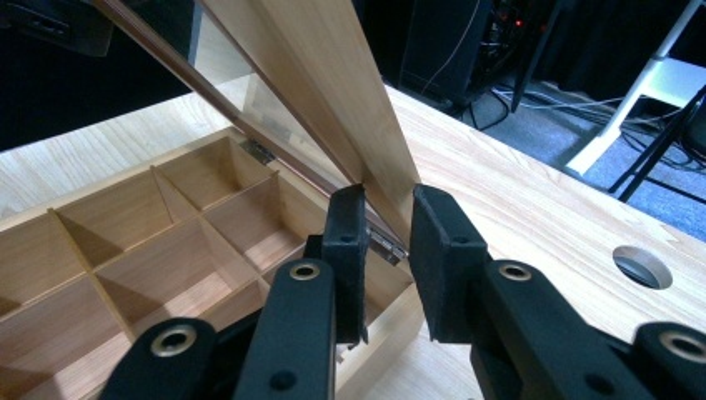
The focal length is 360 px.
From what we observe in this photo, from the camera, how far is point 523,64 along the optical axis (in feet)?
4.825

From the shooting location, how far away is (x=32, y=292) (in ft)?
0.866

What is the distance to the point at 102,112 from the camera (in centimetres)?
93.3

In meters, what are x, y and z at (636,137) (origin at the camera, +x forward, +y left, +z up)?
(1.638, -1.298, 0.283)

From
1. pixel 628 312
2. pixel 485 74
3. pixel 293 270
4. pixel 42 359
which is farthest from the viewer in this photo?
pixel 485 74

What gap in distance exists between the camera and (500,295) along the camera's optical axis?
0.063 metres

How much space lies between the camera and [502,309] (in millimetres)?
62

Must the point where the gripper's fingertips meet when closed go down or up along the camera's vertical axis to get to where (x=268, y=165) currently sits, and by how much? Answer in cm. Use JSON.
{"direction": "up", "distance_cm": 3.4}

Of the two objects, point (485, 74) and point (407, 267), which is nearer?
point (407, 267)

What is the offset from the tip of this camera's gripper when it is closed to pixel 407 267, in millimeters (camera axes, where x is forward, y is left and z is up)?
(117, -26, -36)

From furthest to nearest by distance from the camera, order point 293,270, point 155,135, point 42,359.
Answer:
point 155,135 > point 42,359 > point 293,270

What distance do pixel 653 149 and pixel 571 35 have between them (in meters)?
1.004

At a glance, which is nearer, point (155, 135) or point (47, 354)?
point (47, 354)

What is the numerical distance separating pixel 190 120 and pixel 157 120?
0.041m

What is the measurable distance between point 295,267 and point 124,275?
21.0 cm

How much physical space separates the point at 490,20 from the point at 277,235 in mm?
1630

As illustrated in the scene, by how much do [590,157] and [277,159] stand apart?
5.109 ft

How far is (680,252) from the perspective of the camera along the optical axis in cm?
35.4

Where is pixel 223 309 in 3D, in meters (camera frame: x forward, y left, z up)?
(0.208, 0.074, -0.063)

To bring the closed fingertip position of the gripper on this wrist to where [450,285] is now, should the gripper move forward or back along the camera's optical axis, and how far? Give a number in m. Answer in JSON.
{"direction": "back", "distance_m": 0.035}

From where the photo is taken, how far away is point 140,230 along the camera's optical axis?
0.994 feet

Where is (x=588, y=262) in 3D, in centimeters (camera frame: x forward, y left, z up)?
(33.7, -22.1, -5.9)

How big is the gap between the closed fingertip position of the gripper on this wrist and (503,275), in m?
0.049

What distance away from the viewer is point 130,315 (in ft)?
0.826

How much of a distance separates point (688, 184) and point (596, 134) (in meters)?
0.380

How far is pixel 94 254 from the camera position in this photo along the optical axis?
0.922 feet

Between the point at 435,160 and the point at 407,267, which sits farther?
the point at 435,160
